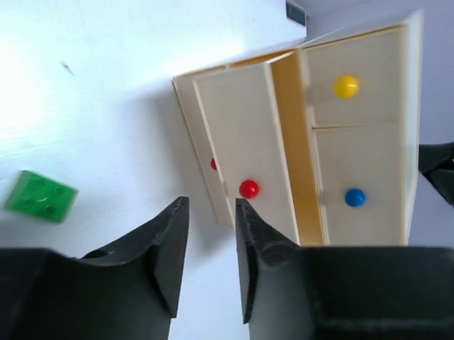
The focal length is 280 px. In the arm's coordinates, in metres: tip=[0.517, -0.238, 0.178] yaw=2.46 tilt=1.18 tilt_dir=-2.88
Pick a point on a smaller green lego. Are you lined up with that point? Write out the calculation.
Smaller green lego: at (38, 196)
Where the gripper would land if it went straight down: (73, 188)
Error right in the image ≈ -0.027 m
Error up in the image ≈ -0.004 m
Image right, in the arm's axes = (cos(yaw), sin(yaw)) = (cos(2.46), sin(2.46)) = (-0.777, 0.630)
Image up, in the arm's axes = (-sin(yaw), cos(yaw)) = (-0.630, -0.777)
Move = error right * image right + error up * image up = -0.027 * (-0.777, 0.630) + (-0.004) * (-0.630, -0.777) = (0.023, -0.014) m
Goal = tip + move = (0.517, -0.238) + (0.023, -0.014) = (0.540, -0.252) m
Distance to move = sqrt(0.023^2 + (-0.014)^2) = 0.027 m
Lined up (within 0.02 m)? 0.027 >= 0.02, so no
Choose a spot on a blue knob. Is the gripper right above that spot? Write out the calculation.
Blue knob: at (355, 197)
Where the gripper would land if it went straight down: (73, 188)
Error right in the image ≈ 0.181 m
Error up in the image ≈ -0.013 m
Image right, in the arm's axes = (cos(yaw), sin(yaw)) = (cos(2.46), sin(2.46)) = (-0.777, 0.630)
Image up, in the arm's axes = (-sin(yaw), cos(yaw)) = (-0.630, -0.777)
Move = error right * image right + error up * image up = 0.181 * (-0.777, 0.630) + (-0.013) * (-0.630, -0.777) = (-0.132, 0.124) m
Goal = tip + move = (0.517, -0.238) + (-0.132, 0.124) = (0.385, -0.114) m
Distance to move = sqrt((-0.132)^2 + 0.124^2) = 0.181 m
Lined up (within 0.02 m)? 0.181 >= 0.02, so no
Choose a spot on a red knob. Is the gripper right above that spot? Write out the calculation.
Red knob: at (250, 189)
Where the gripper would land if it went straight down: (73, 188)
Error right in the image ≈ 0.115 m
Error up in the image ≈ -0.003 m
Image right, in the arm's axes = (cos(yaw), sin(yaw)) = (cos(2.46), sin(2.46)) = (-0.777, 0.630)
Image up, in the arm's axes = (-sin(yaw), cos(yaw)) = (-0.630, -0.777)
Move = error right * image right + error up * image up = 0.115 * (-0.777, 0.630) + (-0.003) * (-0.630, -0.777) = (-0.087, 0.075) m
Goal = tip + move = (0.517, -0.238) + (-0.087, 0.075) = (0.430, -0.163) m
Distance to move = sqrt((-0.087)^2 + 0.075^2) = 0.115 m
Lined up (within 0.02 m)? 0.115 >= 0.02, so no
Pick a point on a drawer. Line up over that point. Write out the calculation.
Drawer: at (357, 157)
Where the gripper would land if it went straight down: (73, 188)
Error right in the image ≈ 0.171 m
Error up in the image ≈ 0.027 m
Image right, in the arm's axes = (cos(yaw), sin(yaw)) = (cos(2.46), sin(2.46)) = (-0.777, 0.630)
Image up, in the arm's axes = (-sin(yaw), cos(yaw)) = (-0.630, -0.777)
Move = error right * image right + error up * image up = 0.171 * (-0.777, 0.630) + 0.027 * (-0.630, -0.777) = (-0.150, 0.087) m
Goal = tip + move = (0.517, -0.238) + (-0.150, 0.087) = (0.367, -0.151) m
Distance to move = sqrt((-0.150)^2 + 0.087^2) = 0.173 m
Lined up before moving (within 0.02 m)? 0.173 >= 0.02, so no
